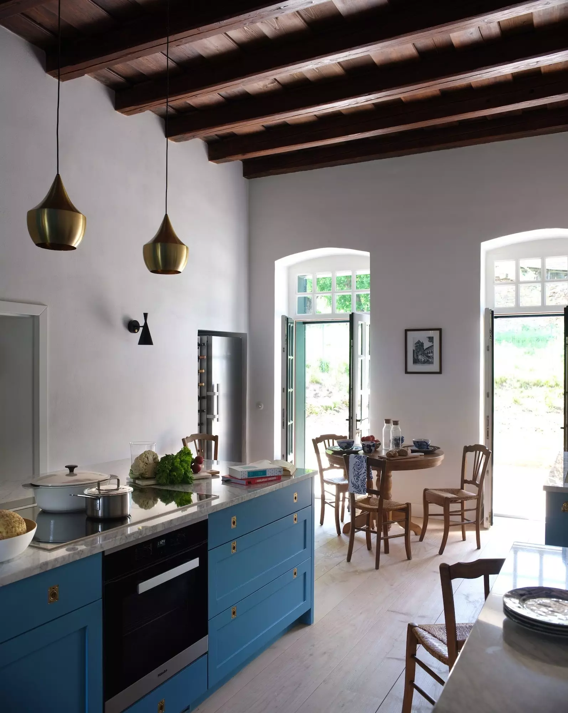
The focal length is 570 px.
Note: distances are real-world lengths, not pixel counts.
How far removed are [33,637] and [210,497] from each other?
108cm

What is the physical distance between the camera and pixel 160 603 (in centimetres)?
234

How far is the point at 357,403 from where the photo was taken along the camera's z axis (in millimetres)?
6102

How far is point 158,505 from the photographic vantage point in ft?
8.49

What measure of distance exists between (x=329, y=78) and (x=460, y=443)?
12.0ft

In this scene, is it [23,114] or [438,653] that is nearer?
[438,653]

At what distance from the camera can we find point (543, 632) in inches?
56.9

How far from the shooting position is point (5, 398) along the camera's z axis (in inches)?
161

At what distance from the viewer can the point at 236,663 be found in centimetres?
282

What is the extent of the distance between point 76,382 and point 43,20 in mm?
2503

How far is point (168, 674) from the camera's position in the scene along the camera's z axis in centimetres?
237

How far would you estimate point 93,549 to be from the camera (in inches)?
78.9

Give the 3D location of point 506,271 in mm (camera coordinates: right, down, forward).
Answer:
(2362, -900, 6031)

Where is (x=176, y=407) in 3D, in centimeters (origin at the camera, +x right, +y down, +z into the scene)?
(-104, 50, 550)

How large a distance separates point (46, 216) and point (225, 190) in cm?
421

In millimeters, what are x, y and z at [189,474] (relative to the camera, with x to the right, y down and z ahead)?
(-507, 633, 3039)

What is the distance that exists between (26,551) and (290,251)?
5.13 m

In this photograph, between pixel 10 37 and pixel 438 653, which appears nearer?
pixel 438 653

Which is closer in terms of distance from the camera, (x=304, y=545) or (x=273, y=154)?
(x=304, y=545)

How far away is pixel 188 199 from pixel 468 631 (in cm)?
466

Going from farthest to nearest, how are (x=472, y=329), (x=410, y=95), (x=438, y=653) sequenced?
(x=472, y=329)
(x=410, y=95)
(x=438, y=653)

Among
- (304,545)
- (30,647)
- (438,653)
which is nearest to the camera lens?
(30,647)

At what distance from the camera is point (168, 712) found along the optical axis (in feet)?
7.79
